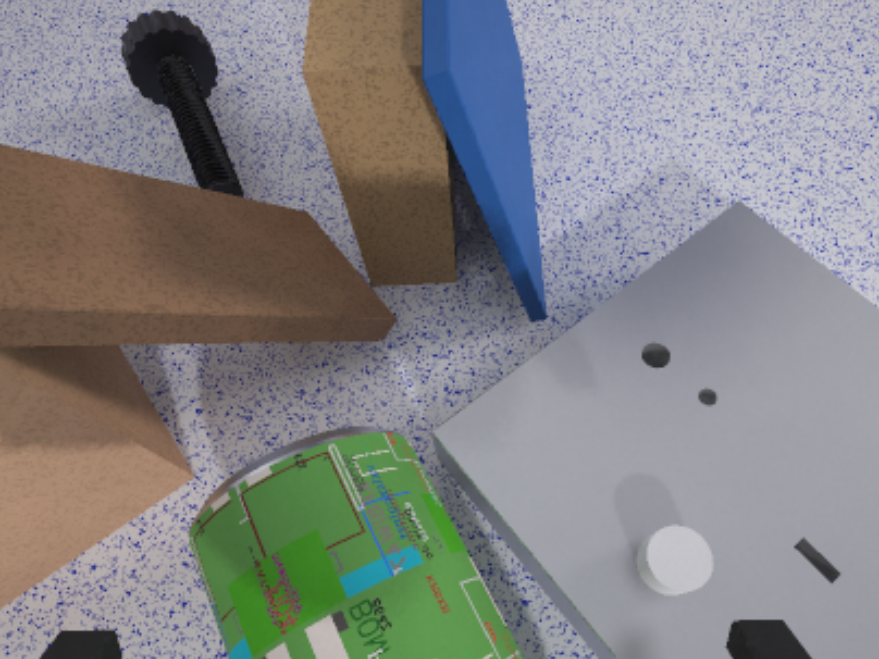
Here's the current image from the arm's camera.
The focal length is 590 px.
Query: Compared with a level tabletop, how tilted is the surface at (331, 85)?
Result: 90 deg
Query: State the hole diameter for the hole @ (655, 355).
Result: 0.4 inches
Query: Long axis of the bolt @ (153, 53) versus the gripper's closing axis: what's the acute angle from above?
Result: 66 deg
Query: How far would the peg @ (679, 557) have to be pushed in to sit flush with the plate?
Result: 0.5 inches
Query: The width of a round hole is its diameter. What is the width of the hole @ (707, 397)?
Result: 0.2 inches
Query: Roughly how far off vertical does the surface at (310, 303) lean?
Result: 41 deg
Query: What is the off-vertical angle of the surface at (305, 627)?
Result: 79 deg
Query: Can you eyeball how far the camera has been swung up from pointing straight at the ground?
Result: 29 deg
